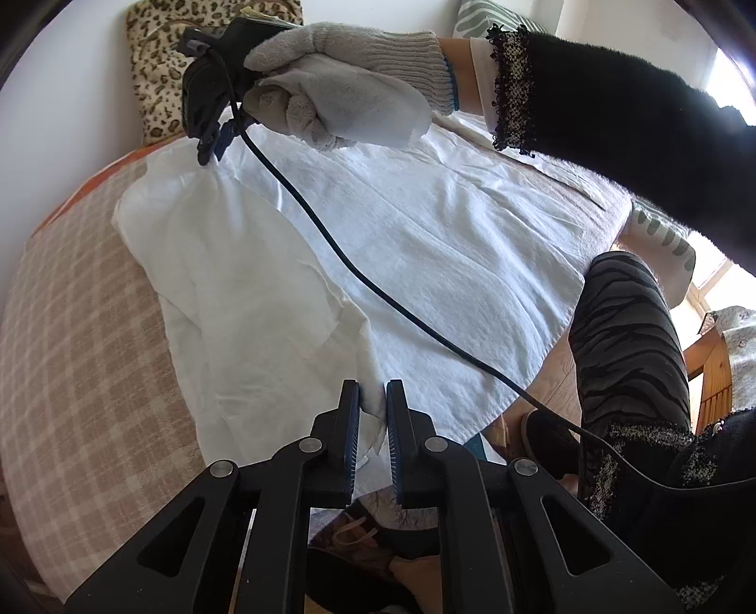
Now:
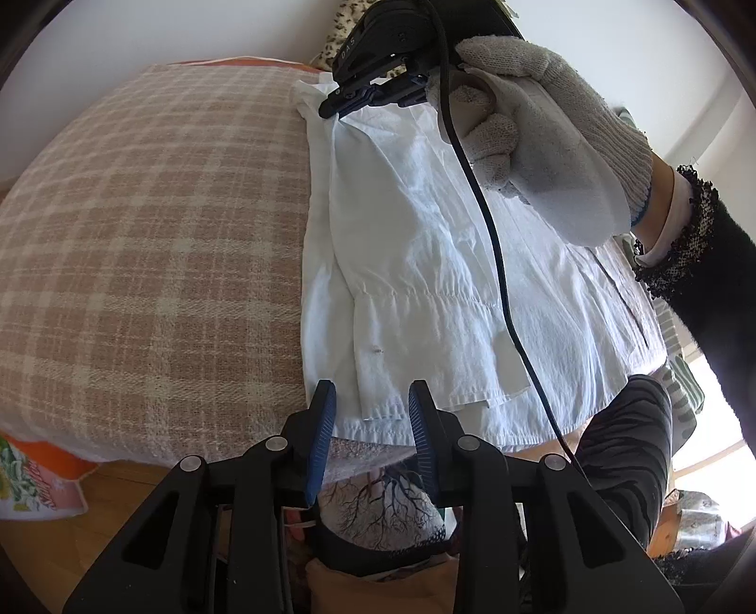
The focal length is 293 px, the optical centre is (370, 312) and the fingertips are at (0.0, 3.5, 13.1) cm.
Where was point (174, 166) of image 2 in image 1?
[75, 328]
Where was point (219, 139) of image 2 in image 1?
[91, 282]
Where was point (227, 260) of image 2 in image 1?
[130, 380]
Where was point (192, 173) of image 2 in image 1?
[87, 327]
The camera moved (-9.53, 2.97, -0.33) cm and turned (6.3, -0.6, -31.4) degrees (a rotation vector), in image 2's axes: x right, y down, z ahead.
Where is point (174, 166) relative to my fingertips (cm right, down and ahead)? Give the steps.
In image 1: (75, 328)
Lens distortion: too large to triangulate
Depth by eye ≈ 16.3 cm
Right of the camera ≈ -14.9 cm
Down from the camera ≈ -11.1 cm
Offset = (right, down, depth) − fingertips = (-14.9, -11.1, 16.3) − (0.0, 3.5, 13.1) = (-14.9, -14.6, 3.2) cm
Between the fingers? no
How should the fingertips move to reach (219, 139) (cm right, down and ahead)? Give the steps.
In image 1: (91, 282)
Lens distortion: too large to triangulate
Depth by eye ≈ 19.5 cm
Right of the camera ≈ -13.0 cm
Down from the camera ≈ -15.0 cm
Offset = (right, down, depth) − fingertips = (-13.0, -15.0, 19.5) − (0.0, 3.5, 13.1) = (-13.0, -18.5, 6.4) cm
Between the fingers? no
